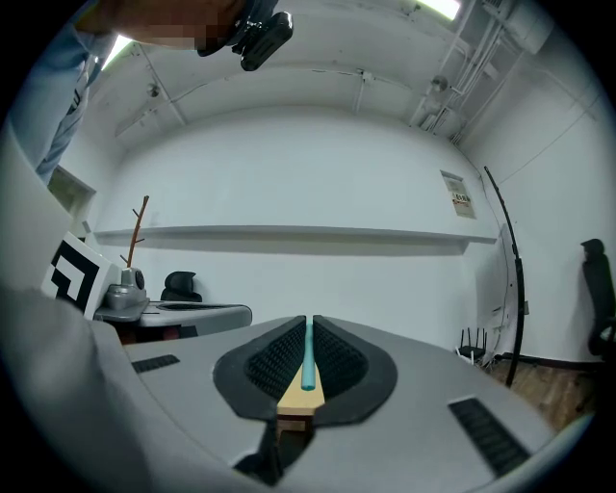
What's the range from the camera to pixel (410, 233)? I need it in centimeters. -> Roughly 101.7 centimeters.
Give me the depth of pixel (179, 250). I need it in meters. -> Roughly 1.020 meters.
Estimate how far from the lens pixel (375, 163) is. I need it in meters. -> Roughly 1.136 meters.
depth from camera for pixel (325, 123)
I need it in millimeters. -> Roughly 1274 millimeters.
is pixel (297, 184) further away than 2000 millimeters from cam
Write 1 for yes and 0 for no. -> 0
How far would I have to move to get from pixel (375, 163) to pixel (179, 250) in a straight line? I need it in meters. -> Roughly 1.898 meters.
